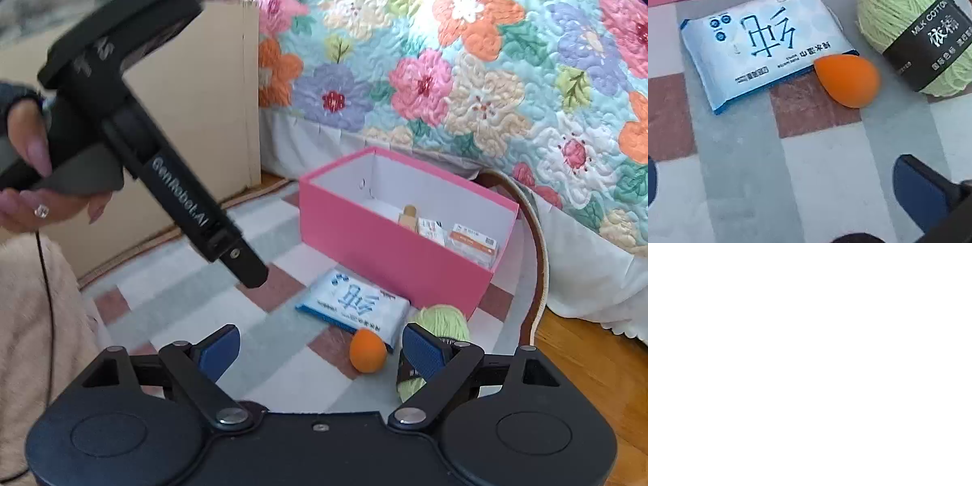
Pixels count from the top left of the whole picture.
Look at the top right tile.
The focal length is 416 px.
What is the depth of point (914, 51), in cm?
29.3
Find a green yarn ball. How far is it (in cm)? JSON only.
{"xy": [922, 33], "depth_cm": 28.8}
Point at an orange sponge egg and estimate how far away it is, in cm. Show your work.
Pixel: (847, 80)
Endpoints: (826, 56), (872, 101)
Size in pixels = sqrt((872 - 826)^2 + (101 - 56)^2) = 64 px
Physical size ≈ 4.9 cm
Depth = focal length * physical size / size in pixels = 416 * 4.9 / 64 = 31.9 cm
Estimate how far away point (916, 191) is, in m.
0.111
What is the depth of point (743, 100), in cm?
32.0
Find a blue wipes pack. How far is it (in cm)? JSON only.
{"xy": [762, 44], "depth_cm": 32.3}
